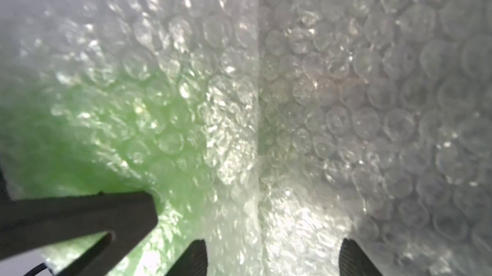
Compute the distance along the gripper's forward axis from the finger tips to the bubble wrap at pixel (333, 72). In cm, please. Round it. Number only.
2
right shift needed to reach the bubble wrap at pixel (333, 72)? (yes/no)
yes
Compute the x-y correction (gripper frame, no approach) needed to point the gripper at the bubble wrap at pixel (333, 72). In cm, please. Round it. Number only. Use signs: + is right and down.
[2, -6]
